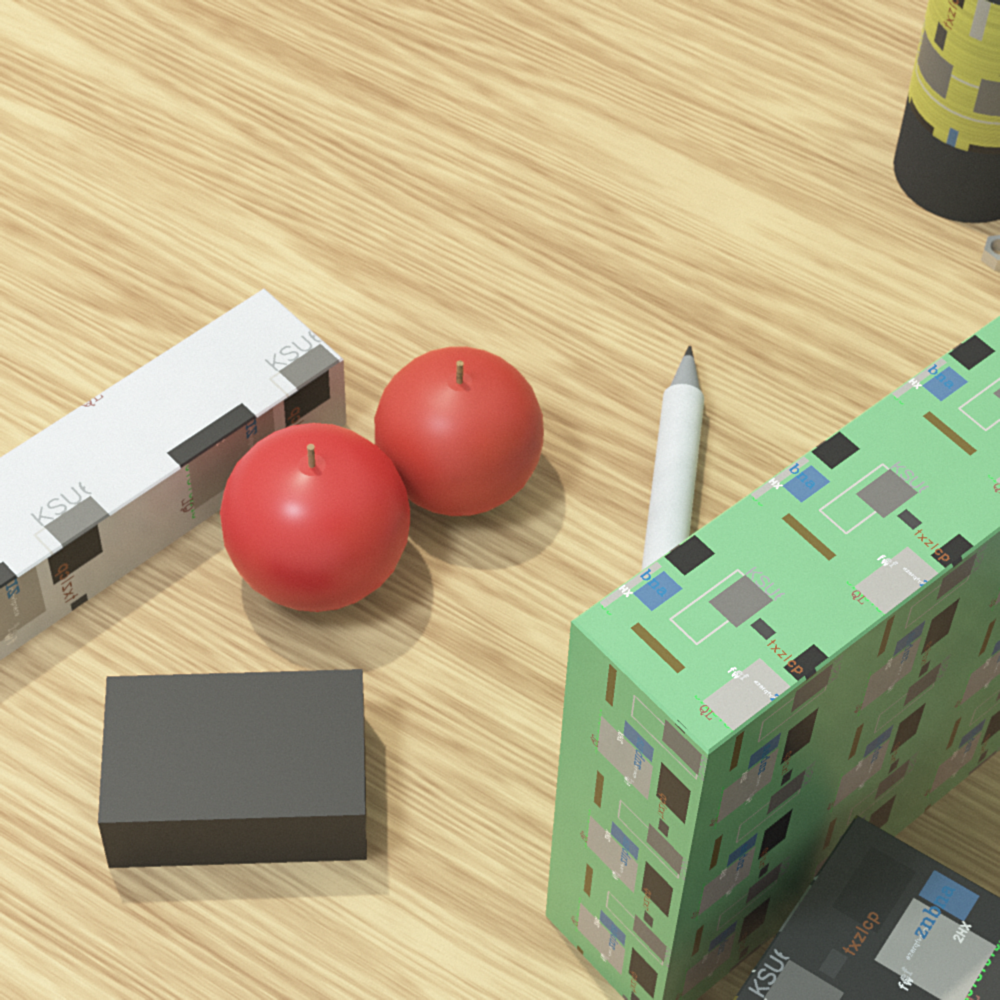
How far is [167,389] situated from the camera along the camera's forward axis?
0.854 metres

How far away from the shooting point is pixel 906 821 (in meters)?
0.794

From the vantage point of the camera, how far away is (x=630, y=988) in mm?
750

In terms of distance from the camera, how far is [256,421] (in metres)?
0.850

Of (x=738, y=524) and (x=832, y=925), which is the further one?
(x=832, y=925)

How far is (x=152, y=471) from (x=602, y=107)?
0.284 meters

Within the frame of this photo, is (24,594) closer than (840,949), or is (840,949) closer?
(840,949)

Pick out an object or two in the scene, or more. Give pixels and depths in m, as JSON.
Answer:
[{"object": "marker", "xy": [675, 462], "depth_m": 0.870}]

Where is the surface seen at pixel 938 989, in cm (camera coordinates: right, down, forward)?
(12.9, 14.4, 69.2)

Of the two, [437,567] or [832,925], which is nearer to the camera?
[832,925]

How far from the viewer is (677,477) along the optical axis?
2.841 ft

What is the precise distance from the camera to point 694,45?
1025 millimetres

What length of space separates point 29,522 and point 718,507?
0.252 m

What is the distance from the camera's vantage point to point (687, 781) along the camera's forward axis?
630 millimetres

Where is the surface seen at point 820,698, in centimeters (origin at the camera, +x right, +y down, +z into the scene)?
(8.8, 5.4, 64.4)

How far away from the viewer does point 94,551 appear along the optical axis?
82.9 centimetres

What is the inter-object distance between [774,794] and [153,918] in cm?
22.3

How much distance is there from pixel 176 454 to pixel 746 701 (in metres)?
0.290
